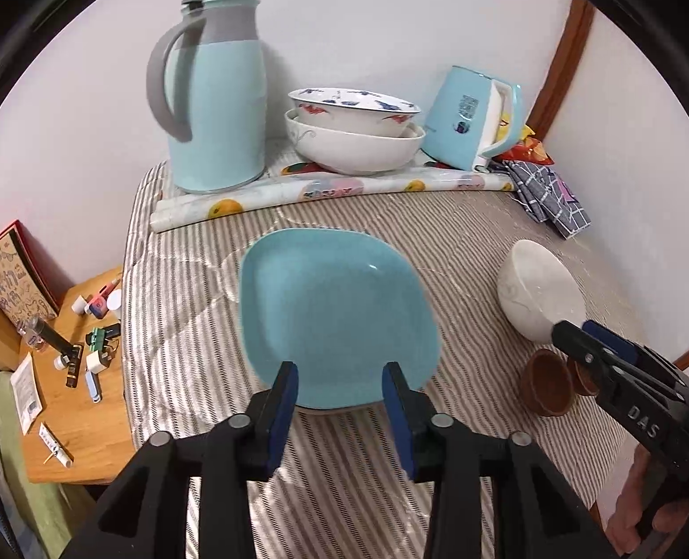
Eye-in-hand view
**Is point x=326, y=452 nearer than 0.09 meters to the camera or not? Yes or no?**
No

**Next: point x=447, y=121 or point x=123, y=272, which is closer to the camera?**
point x=123, y=272

**How far away does point x=285, y=219 sit from the point where this was shot, in metres? Roughly is fine. Number only.**
0.29

**How much is the distance from point x=285, y=219 to point x=123, y=272, in metres? Roughly is fine. Number only.**
0.19

**Depth of point x=549, y=443 from the viewer, in metres? Roughly is fine. Number only.**
0.18

